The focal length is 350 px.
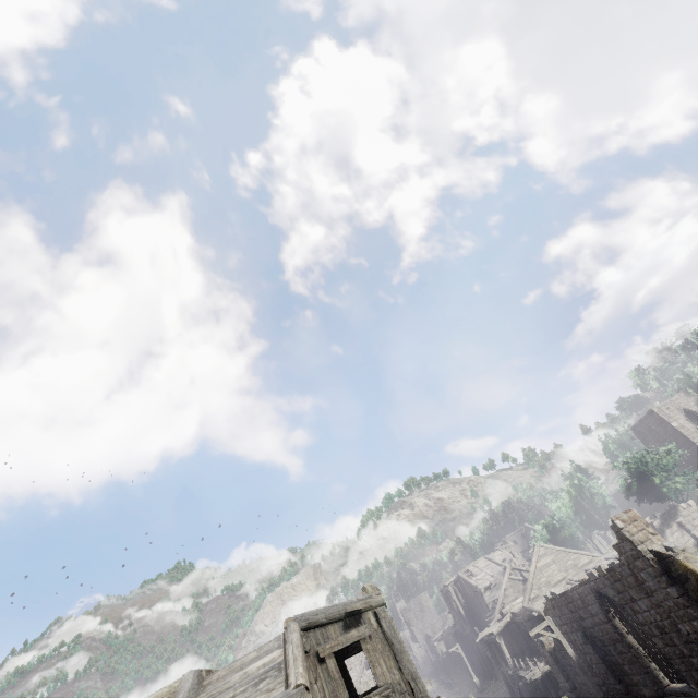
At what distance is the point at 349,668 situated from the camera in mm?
47219

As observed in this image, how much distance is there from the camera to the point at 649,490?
104 ft

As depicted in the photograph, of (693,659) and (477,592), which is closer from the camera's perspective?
(693,659)

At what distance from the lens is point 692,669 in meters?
14.0

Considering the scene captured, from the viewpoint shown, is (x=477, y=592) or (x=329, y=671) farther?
(x=477, y=592)

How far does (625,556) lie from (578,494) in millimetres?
32426

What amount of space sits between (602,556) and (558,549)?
3550 millimetres

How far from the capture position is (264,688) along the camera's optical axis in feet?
22.8

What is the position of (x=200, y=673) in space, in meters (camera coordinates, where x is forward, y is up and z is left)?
(8.23, -7.66, 3.51)

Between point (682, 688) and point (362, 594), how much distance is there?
16.7m

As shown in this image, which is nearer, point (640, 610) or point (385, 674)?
point (385, 674)

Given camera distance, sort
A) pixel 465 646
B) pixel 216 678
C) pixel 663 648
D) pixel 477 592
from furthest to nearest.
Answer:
pixel 465 646 → pixel 477 592 → pixel 663 648 → pixel 216 678

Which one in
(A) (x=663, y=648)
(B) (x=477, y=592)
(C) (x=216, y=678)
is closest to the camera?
(C) (x=216, y=678)

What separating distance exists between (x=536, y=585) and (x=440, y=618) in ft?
175

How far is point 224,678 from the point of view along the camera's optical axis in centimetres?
789

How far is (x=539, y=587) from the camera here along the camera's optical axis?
2953cm

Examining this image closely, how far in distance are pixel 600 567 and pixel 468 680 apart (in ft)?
163

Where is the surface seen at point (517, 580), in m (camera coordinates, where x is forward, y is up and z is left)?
(41.38, -27.48, -19.98)

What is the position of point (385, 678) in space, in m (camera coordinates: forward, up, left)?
(8.23, -7.78, -0.86)

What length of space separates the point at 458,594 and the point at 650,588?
45.6 metres

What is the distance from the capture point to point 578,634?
1930 cm

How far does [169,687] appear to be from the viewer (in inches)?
322

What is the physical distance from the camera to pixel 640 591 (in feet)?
49.5
